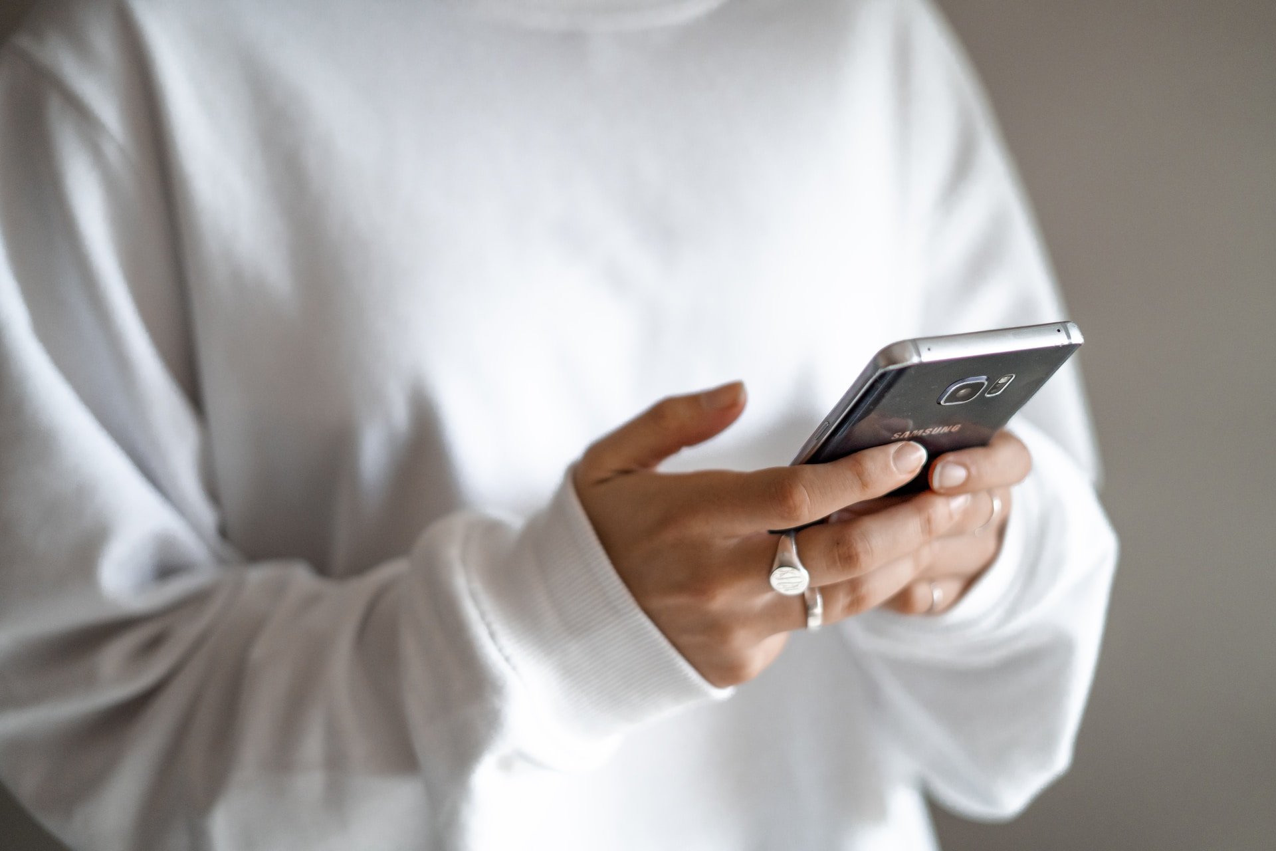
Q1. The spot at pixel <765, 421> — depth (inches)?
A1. 21.0 inches

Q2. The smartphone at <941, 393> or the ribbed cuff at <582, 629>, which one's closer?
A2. the smartphone

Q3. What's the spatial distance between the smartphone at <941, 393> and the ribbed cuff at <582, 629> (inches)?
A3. 7.0 inches

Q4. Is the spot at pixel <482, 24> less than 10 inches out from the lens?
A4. no

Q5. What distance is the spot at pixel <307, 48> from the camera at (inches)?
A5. 18.9 inches

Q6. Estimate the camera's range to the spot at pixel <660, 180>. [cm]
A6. 53.2 centimeters

